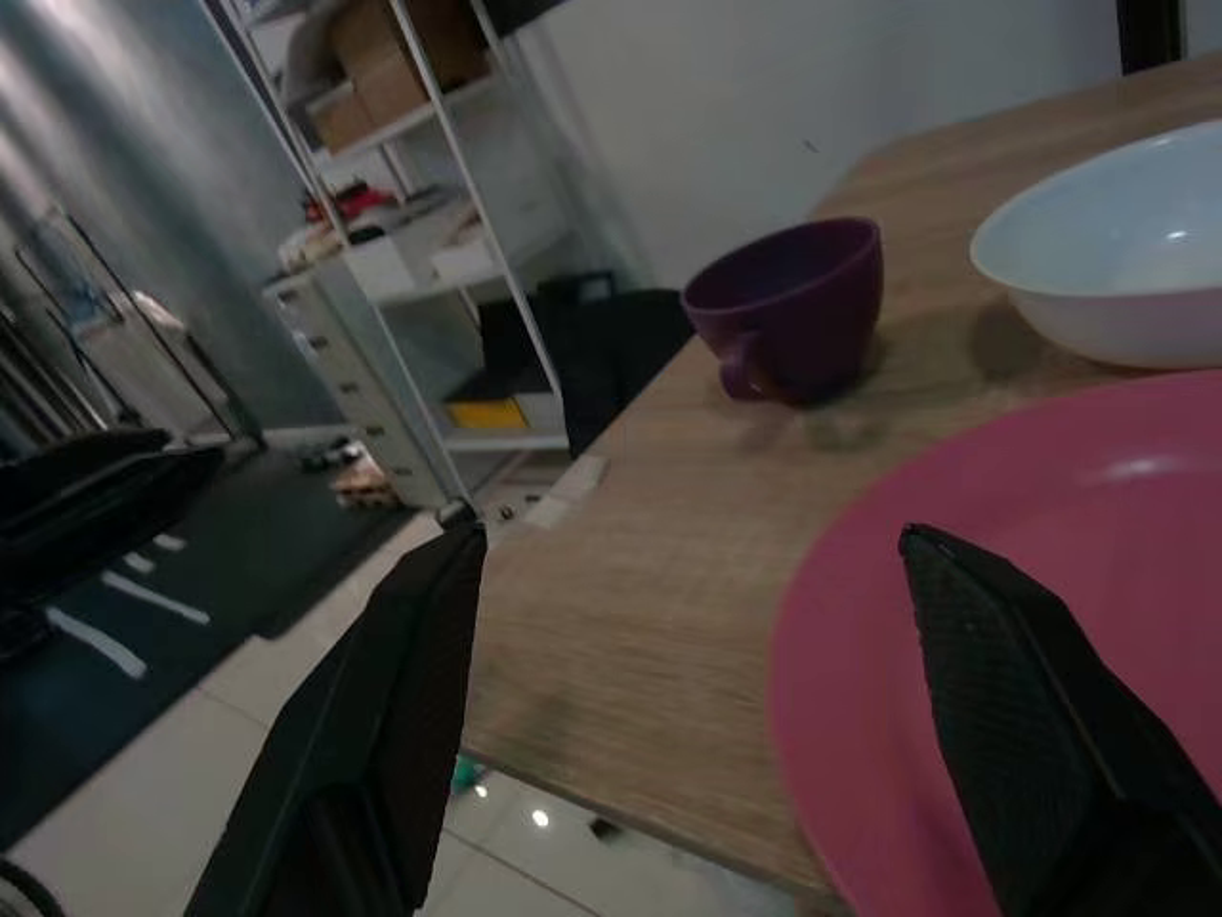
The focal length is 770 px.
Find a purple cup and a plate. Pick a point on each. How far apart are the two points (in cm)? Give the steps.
Purple cup: at (783, 306), depth ≈ 31.0 cm
Plate: at (1093, 486), depth ≈ 22.4 cm
Difference across the image ≈ 9.9 cm
Depth difference = 31.0 − 22.4 = 8.6 cm
Straight-line distance = √(difference across the image² + depth difference²) = √(9.9² + 8.6²) = 13.1 cm
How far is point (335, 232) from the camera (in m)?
1.853
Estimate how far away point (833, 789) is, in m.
0.169
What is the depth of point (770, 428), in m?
0.353
